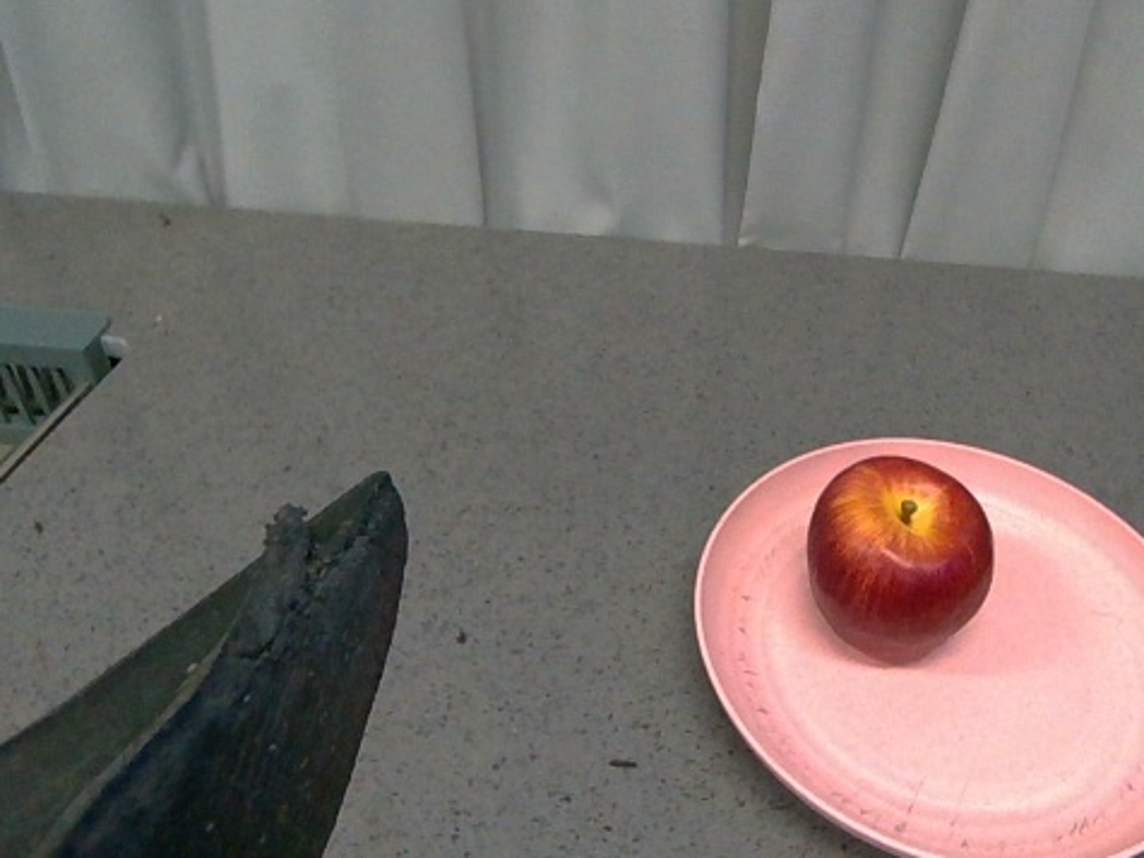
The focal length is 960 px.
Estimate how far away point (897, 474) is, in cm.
41.6
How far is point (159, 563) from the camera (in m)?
0.453
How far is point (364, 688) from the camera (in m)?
0.090
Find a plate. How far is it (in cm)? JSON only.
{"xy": [1049, 741], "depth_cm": 39.3}
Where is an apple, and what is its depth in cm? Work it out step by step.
Position in the image: (897, 541)
Endpoints: (826, 485), (966, 624)
Span in the image = √((966 - 826)² + (624 - 485)²) = 197 px
True span ≈ 8.0 cm
Depth = focal length × true span / span in the image = 960 × 8.0 / 197 = 39.0 cm
